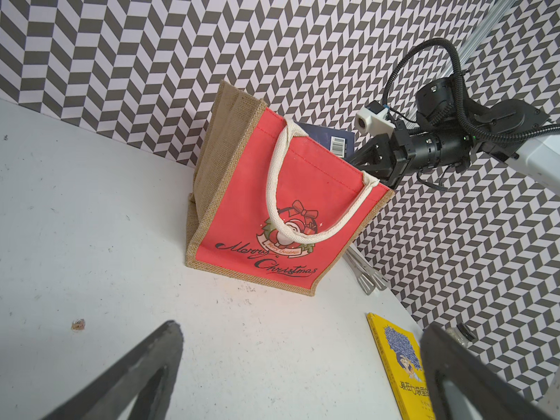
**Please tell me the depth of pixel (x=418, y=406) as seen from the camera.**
39.3 cm

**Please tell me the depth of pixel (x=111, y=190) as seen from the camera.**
39.2 cm

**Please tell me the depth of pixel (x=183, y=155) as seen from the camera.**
57.6 cm

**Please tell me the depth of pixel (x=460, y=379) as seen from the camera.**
7.1 cm

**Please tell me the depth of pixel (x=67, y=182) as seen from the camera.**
35.2 cm

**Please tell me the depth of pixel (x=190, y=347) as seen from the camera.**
27.3 cm

